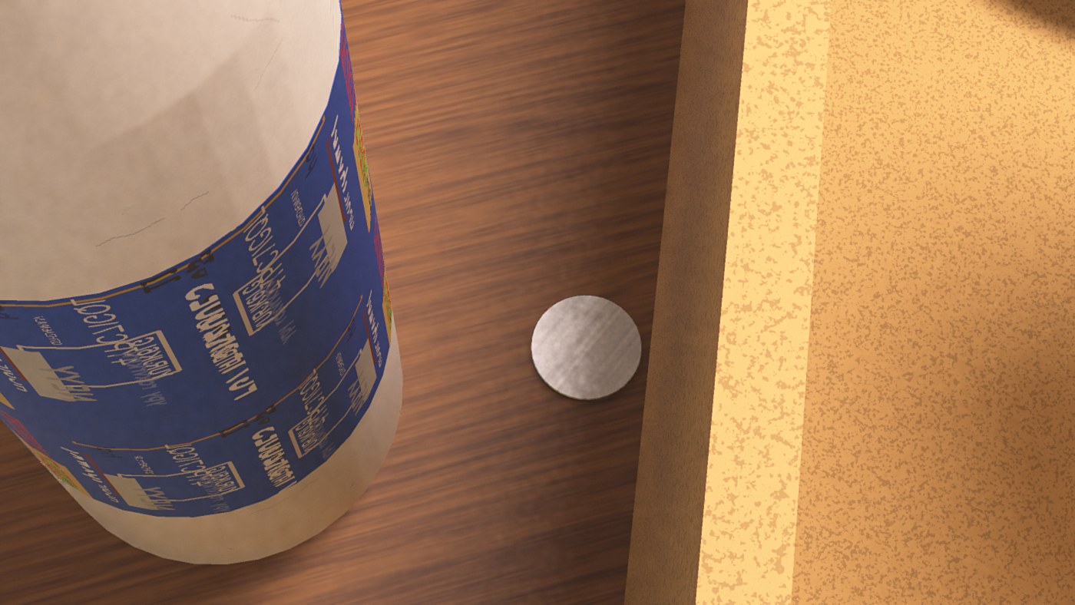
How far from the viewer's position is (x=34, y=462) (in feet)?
1.187

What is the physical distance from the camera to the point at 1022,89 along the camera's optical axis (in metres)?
0.394

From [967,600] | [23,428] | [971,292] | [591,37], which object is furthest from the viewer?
[591,37]

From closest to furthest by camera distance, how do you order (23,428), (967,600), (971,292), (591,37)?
(23,428), (967,600), (971,292), (591,37)

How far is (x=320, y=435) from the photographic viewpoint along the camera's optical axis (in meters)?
0.308

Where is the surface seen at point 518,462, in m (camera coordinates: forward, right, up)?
(0.364, -0.004, -0.034)

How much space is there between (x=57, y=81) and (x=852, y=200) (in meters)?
0.239

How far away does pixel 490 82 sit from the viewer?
396 mm

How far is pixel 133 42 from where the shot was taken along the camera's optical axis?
0.178 metres

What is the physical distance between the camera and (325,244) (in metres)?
0.251

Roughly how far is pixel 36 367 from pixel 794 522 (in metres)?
0.111

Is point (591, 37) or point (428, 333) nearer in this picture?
point (428, 333)

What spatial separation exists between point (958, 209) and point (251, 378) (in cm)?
18.5

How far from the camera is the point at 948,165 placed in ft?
1.270

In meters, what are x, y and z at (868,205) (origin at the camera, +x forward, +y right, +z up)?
(0.383, 0.073, 0.022)

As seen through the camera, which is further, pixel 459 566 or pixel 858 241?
pixel 858 241

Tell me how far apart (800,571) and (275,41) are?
0.197m

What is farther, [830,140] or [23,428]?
[830,140]

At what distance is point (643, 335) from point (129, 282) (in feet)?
0.576

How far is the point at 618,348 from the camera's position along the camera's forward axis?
371 mm

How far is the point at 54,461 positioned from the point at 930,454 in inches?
7.00

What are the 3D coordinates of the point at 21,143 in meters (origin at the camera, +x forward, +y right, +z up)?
(0.179, -0.054, 0.017)

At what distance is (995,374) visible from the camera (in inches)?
14.54
